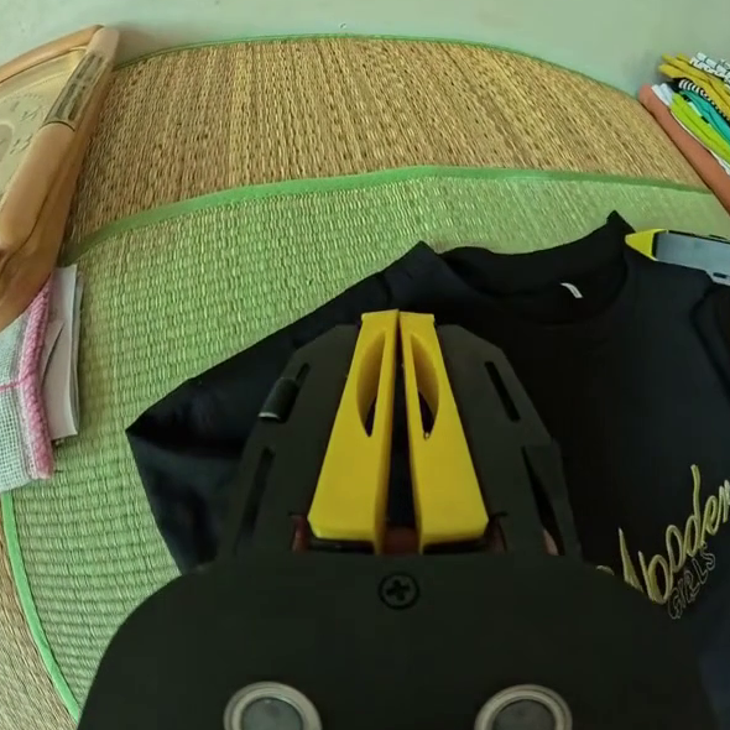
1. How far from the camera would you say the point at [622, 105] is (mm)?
499
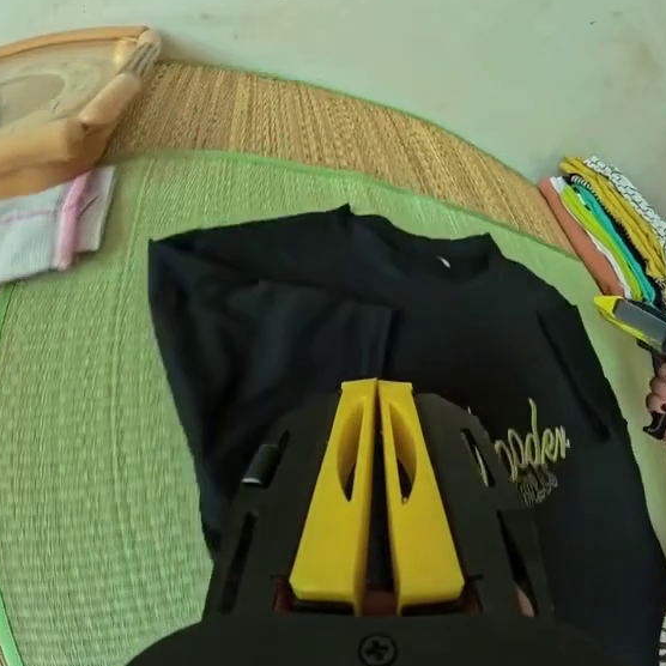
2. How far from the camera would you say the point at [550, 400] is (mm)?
429
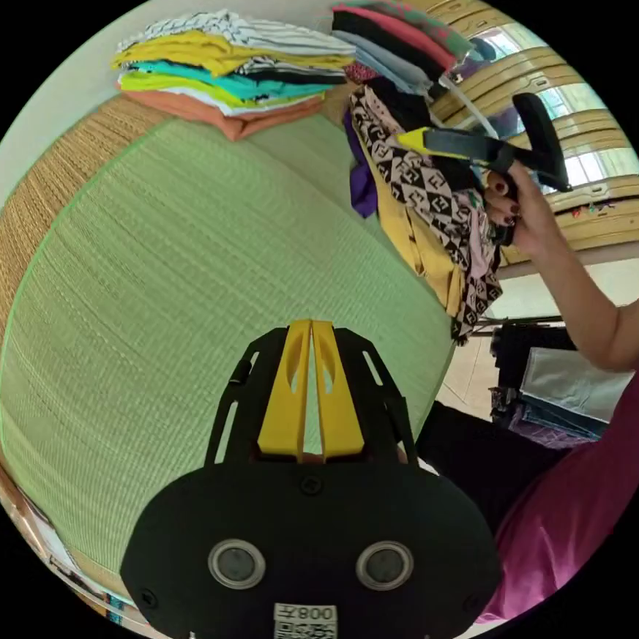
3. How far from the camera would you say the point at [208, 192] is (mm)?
179
